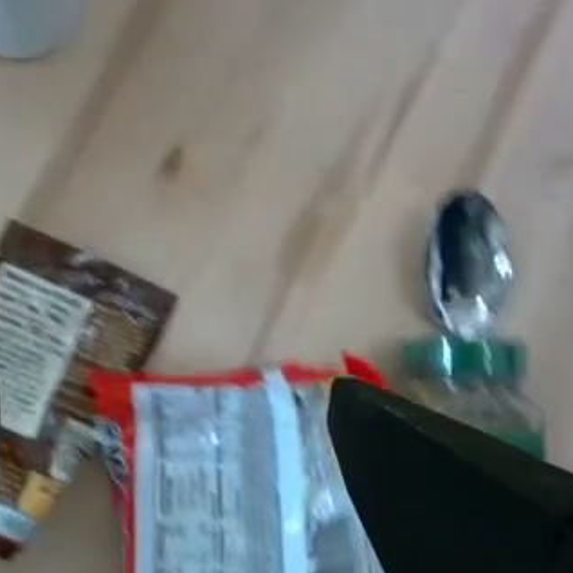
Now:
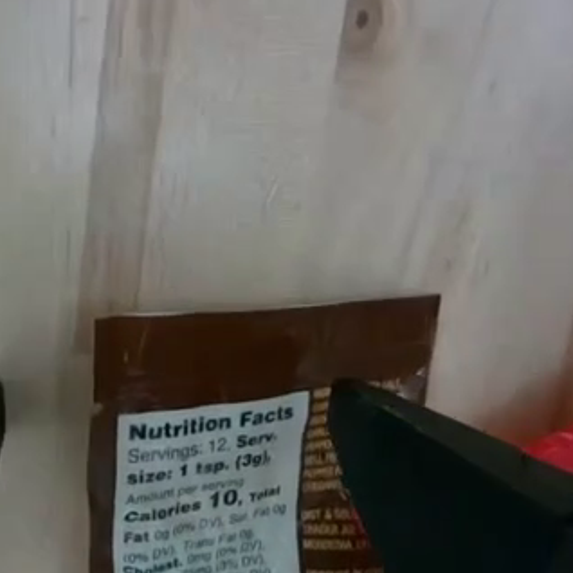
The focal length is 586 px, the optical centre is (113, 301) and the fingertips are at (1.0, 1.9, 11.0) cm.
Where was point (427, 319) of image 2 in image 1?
[171, 306]
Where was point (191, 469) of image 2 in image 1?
[24, 304]
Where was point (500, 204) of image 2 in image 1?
[219, 267]
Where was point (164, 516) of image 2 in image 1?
[5, 321]
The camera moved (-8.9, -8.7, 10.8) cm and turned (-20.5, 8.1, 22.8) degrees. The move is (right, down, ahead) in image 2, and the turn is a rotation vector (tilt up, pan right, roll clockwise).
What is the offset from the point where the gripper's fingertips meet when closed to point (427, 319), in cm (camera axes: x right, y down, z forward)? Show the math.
In image 1: (171, 306)
Lens distortion: small
Corrected for the turn = (171, 306) rotated by (20.5, -8.1, -22.8) degrees = (44, 85)
Parallax in x = 44 - 427 = -383 px
Pixels from centre = 44 - 113 = -69 px
Depth = (focal length * move right - pixels from centre * move ahead) / parallax = (586 * (-8.9) - (-69) * 10.8) / (-383) = (-5215.4 - (-745.2)) / (-383) = -4470.2 / (-383) = 11.7 cm
Right of the camera = (x - centre x) * depth / focal length = (427 - 113) * 11.7 / 586 = 6.3 cm
Down from the camera = (y - centre y) * depth / focal length = (319 - 301) * 11.7 / 586 = 0.4 cm
From the fingertips = (right, down, depth) - fingertips = (6.3, 0.4, 11.7) - (1.0, 1.9, 11.0) = (5.3, -1.5, 0.7) cm
If I closed now, would that point be between the fingertips? no
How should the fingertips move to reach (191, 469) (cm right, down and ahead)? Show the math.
In image 1: (24, 304)
Lens distortion: small
Corrected for the turn = (24, 304) rotated by (20.5, -8.1, -22.8) degrees = (-104, 144)
Parallax in y = 144 - 469 = -325 px
Pixels from centre = 144 - 301 = -157 px
Depth = (focal length * move down - pixels from centre * move ahead) / parallax = (586 * (-8.7) - (-157) * 10.8) / (-325) = (-5098.2 - (-1695.6)) / (-325) = -3402.6 / (-325) = 10.5 cm
Right of the camera = (x - centre x) * depth / focal length = (191 - 113) * 10.5 / 586 = 1.4 cm
Down from the camera = (y - centre y) * depth / focal length = (469 - 301) * 10.5 / 586 = 3.0 cm
From the fingertips = (right, down, depth) - fingertips = (1.4, 3.0, 10.5) - (1.0, 1.9, 11.0) = (0.4, 1.1, -0.5) cm
If I closed now, would that point be between the fingertips? yes
